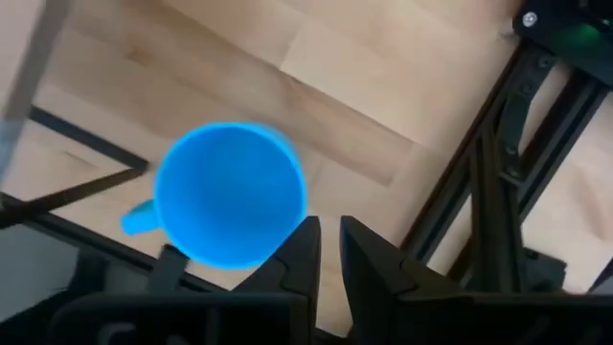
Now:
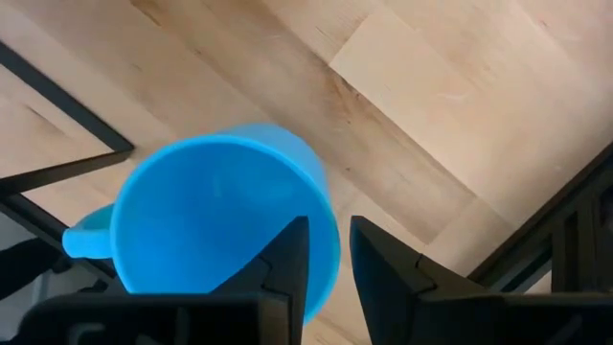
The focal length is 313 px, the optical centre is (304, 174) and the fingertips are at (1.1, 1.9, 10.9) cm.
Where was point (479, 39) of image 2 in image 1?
[384, 28]
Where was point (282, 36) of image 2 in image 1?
[240, 57]
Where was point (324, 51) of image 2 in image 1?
[273, 60]
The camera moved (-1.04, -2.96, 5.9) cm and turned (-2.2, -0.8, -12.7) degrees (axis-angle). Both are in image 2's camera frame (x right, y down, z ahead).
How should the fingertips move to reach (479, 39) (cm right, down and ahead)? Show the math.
In image 1: (384, 28)
Lens distortion: small
Without the rotation = (384, 28) rotated by (2.2, 0.8, 12.7) degrees = (422, 35)
Parallax in x = 422 - 479 = -57 px
Pixels from centre = 422 - 304 = 118 px
Depth = (focal length * move right - pixels from centre * move ahead) / parallax = (313 * (-1.04) - 118 * 5.9) / (-57) = (-325.52 - 696.2) / (-57) = -1021.72 / (-57) = 17.9 cm
Right of the camera = (x - centre x) * depth / focal length = (479 - 304) * 17.9 / 313 = 10.0 cm
Down from the camera = (y - centre y) * depth / focal length = (39 - 174) * 17.9 / 313 = -7.7 cm
Offset = (right, down, depth) - fingertips = (10.0, -7.7, 17.9) - (1.1, 1.9, 10.9) = (8.9, -9.6, 7.0) cm
Between the fingers? no
